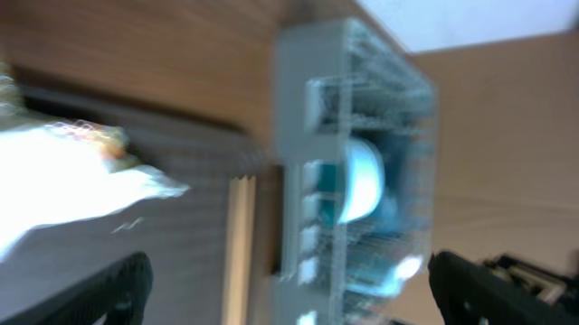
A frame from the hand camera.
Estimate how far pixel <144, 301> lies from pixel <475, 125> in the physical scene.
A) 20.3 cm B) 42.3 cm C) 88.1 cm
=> C
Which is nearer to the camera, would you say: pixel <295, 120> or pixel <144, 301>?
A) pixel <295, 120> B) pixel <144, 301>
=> B
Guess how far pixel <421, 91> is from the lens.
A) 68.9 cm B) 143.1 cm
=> A
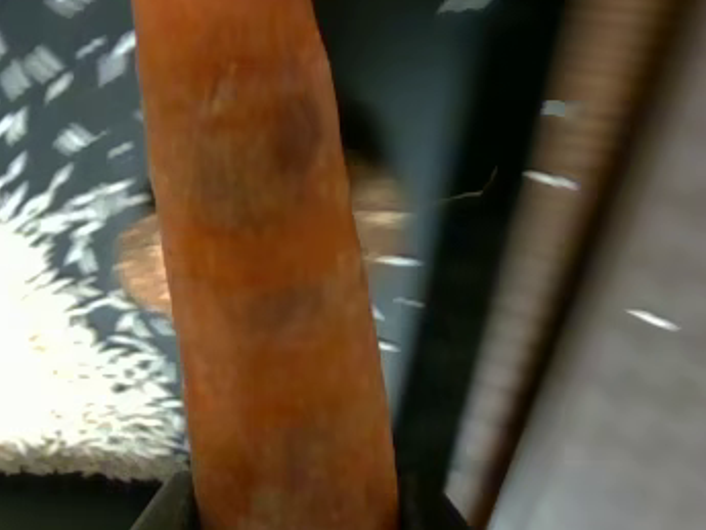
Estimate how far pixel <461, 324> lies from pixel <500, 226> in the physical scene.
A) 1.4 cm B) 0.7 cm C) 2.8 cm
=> C
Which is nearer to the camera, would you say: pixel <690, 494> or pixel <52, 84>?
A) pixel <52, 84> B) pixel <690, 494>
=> A
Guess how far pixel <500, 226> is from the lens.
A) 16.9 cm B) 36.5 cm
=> A
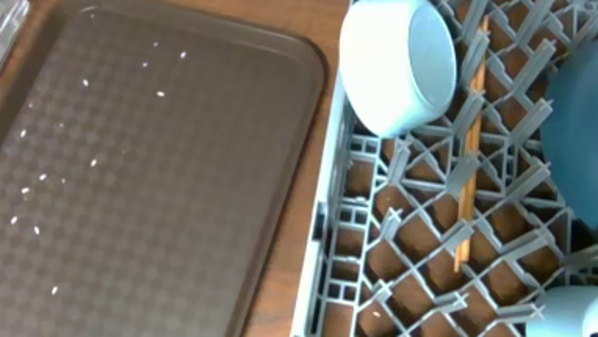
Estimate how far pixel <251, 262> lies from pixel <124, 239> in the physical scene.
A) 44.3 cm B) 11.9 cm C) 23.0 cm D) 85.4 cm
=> B
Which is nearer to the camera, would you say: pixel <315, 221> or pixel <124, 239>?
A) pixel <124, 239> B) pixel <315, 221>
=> B
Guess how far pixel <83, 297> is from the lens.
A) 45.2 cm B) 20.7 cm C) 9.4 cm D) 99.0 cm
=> A
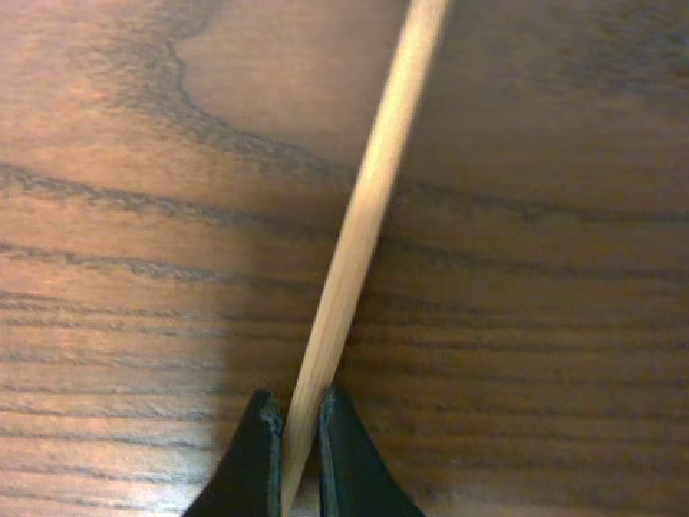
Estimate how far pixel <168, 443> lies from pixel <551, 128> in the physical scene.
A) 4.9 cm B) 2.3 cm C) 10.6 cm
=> C
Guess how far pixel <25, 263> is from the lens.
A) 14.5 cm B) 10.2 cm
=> B
